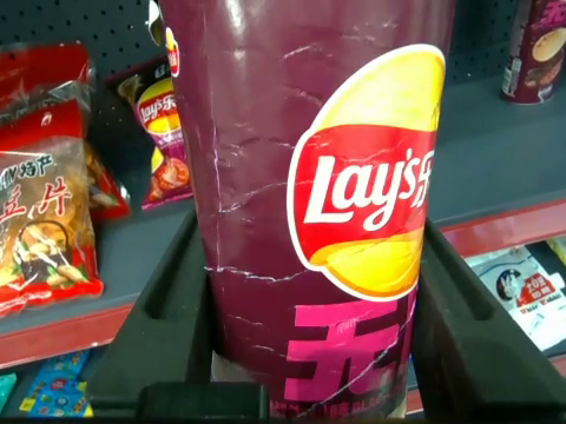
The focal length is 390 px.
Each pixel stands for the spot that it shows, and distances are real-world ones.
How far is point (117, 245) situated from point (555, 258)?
822 mm

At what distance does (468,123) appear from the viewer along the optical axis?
0.524 meters

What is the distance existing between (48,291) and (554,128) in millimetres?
636

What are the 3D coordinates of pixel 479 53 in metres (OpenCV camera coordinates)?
(0.307, -0.248, 0.600)

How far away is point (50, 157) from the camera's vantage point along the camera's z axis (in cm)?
47.0

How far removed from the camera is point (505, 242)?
38.3cm

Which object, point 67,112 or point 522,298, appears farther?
point 522,298

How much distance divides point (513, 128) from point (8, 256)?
0.639 meters

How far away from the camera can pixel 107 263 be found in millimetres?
463

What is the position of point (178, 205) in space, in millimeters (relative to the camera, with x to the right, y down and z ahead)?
(-146, -9, 529)

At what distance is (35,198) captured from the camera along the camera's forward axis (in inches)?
17.62

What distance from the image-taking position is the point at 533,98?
532 mm

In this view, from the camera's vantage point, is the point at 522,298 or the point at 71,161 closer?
the point at 71,161

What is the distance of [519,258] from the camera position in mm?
762

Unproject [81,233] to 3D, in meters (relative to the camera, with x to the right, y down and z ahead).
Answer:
(-0.243, 0.026, 0.453)

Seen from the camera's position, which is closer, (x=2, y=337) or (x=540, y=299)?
(x=2, y=337)

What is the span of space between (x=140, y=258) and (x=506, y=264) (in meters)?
0.686

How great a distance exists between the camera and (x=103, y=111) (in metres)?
0.572

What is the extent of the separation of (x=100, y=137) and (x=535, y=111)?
2.069ft

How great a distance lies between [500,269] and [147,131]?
0.692 meters

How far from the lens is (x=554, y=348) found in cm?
67.0
